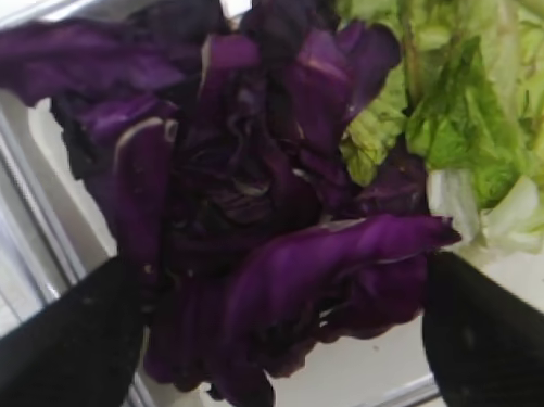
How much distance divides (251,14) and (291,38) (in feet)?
0.046

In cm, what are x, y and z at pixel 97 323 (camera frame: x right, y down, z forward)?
(-3.1, 2.1, 9.7)

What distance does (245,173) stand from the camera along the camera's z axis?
0.162m

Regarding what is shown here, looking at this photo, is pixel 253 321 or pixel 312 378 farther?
pixel 312 378

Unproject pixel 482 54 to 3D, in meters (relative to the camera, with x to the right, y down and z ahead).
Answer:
(0.061, -0.043, 0.151)

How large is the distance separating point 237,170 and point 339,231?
37 millimetres

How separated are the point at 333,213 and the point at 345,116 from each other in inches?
1.26

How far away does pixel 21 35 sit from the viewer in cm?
12.5

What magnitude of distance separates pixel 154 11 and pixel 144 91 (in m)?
0.022

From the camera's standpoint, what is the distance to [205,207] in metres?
0.165

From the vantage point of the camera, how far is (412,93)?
6.30 inches

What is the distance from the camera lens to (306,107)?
0.157m

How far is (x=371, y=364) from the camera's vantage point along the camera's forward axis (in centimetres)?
20.0

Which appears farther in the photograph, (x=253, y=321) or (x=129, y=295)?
(x=253, y=321)

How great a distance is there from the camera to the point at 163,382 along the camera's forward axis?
0.161 meters

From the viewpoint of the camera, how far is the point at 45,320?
0.295ft

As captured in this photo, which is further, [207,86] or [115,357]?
[207,86]

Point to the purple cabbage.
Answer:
(256, 183)
